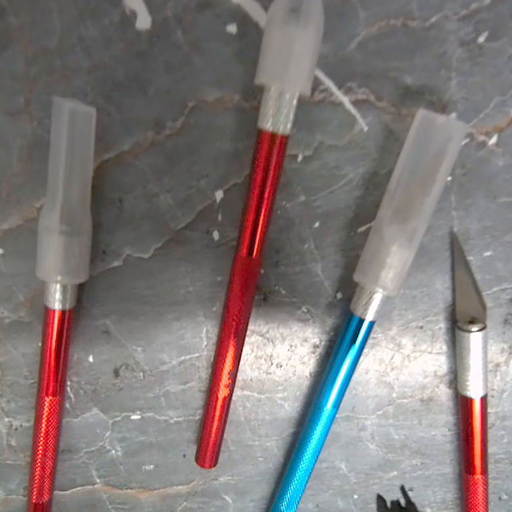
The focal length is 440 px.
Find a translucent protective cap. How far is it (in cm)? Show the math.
Pixel: (425, 168)
Opposite edges: (385, 192), (433, 211)
Apparent span = √((433 − 385)² + (211 − 192)²) = 52 px
Actual span ≈ 1.2 cm
Distance from the camera = focal length × actual span / apparent span = 440 × 1.2 / 52 = 10.2 cm
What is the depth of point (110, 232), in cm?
11.6
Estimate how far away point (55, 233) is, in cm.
10.6
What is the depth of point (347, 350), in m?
0.118
